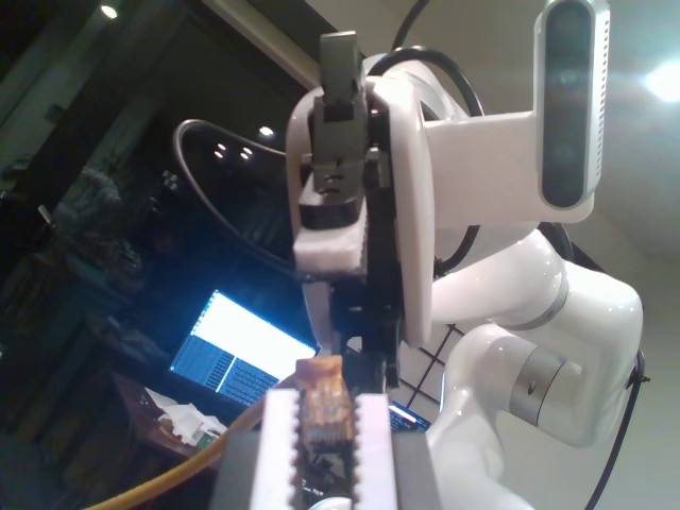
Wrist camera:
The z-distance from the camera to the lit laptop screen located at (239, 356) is 232 centimetres.
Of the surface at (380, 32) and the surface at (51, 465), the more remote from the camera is the surface at (380, 32).
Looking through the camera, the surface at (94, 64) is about 271 centimetres away.
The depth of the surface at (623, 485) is 299 centimetres.
